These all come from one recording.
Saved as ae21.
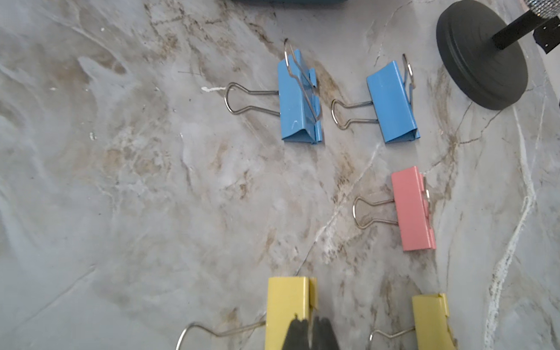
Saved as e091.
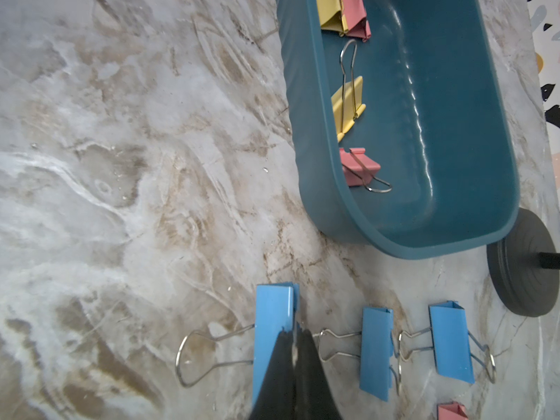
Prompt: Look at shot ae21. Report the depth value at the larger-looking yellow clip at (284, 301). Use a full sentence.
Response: The distance from the camera to the larger-looking yellow clip at (284, 301) is 11.6 centimetres.

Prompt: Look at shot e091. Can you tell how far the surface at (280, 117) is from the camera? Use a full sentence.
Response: Seen from the camera, the surface at (280, 117) lies at a depth of 17.7 centimetres.

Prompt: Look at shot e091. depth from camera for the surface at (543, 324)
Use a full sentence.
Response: Judging by eye, the surface at (543, 324) is 25.6 centimetres from the camera.

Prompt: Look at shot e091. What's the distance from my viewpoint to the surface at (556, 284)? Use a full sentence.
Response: The camera sees the surface at (556, 284) at a depth of 24.6 centimetres.

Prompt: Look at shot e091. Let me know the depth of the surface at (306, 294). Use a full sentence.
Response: Measured from the camera, the surface at (306, 294) is 16.3 centimetres away.

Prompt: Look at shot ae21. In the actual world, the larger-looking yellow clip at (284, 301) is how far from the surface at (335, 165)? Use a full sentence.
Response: The direct distance between the larger-looking yellow clip at (284, 301) and the surface at (335, 165) works out to 9.8 centimetres.

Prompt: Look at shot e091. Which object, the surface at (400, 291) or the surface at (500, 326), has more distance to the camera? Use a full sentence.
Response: Between the surface at (400, 291) and the surface at (500, 326), the object deeper in the scene is the surface at (500, 326).

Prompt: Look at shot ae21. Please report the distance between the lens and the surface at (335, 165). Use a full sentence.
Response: The surface at (335, 165) sits 19.0 centimetres from the camera.

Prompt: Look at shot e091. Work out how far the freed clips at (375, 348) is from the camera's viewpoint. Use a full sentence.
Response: Looking through the camera, the freed clips at (375, 348) are about 15.8 centimetres away.

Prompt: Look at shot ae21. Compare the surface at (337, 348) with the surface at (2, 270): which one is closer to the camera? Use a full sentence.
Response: When the surface at (337, 348) and the surface at (2, 270) are compared by distance to the camera, the closer is the surface at (337, 348).

